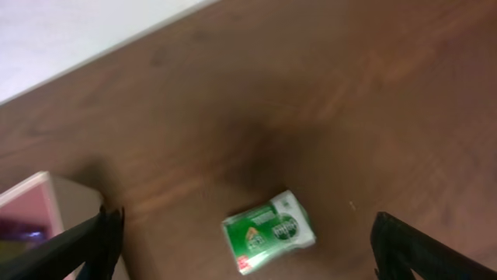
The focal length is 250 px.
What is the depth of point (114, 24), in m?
0.459
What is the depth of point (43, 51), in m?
0.437
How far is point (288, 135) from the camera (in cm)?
34.6
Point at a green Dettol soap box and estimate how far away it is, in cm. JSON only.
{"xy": [268, 230], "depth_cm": 26.6}
